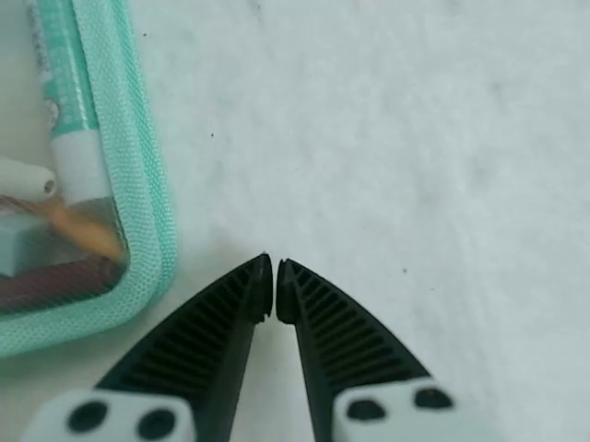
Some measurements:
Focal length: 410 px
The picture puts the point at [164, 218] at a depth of 0.147 m.
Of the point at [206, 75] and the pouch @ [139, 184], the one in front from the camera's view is the pouch @ [139, 184].
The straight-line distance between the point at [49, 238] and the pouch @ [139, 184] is 0.038 m.
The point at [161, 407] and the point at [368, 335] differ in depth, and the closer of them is the point at [161, 407].
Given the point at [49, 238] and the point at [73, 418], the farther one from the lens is the point at [49, 238].
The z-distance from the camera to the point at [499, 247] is 0.164 m.
